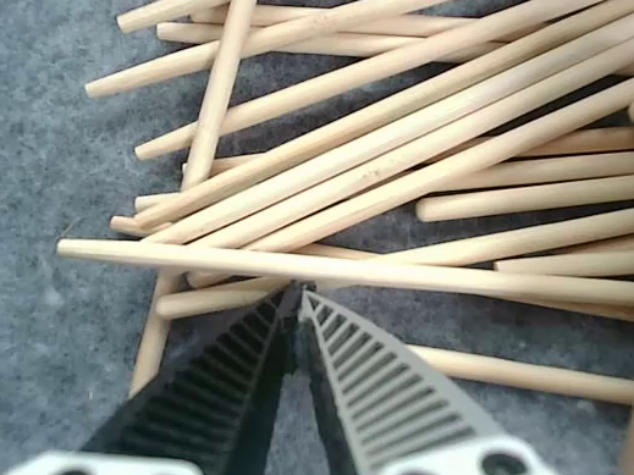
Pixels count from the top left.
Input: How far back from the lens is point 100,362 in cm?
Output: 13.3
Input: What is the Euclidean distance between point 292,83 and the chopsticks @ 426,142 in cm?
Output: 3.8
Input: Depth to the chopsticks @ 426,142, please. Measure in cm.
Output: 12.5
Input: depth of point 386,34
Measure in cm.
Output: 13.3
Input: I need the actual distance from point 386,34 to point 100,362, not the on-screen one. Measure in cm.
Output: 10.4
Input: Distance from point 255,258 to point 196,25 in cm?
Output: 6.0
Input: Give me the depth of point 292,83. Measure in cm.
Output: 13.8
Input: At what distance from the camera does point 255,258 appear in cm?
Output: 12.0
